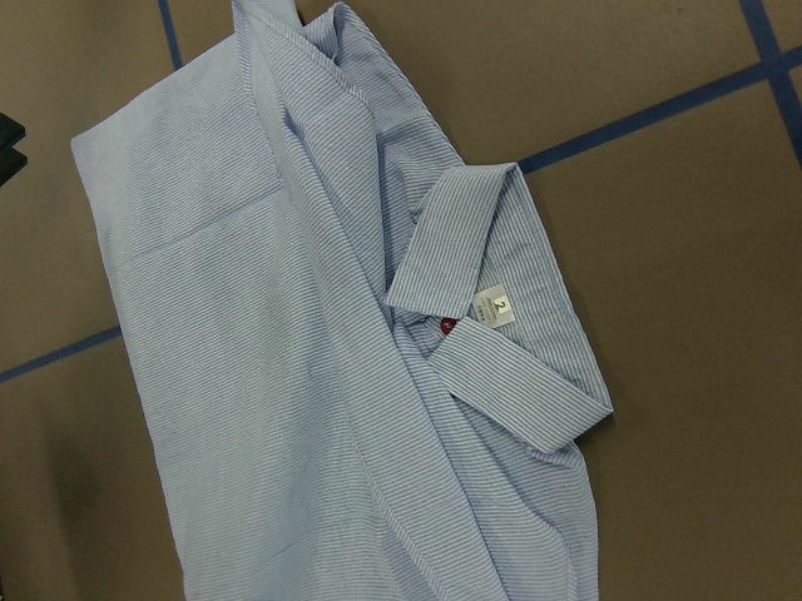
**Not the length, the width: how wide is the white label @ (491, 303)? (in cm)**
2.4 centimeters

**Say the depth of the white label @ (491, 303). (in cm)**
37.7 centimeters

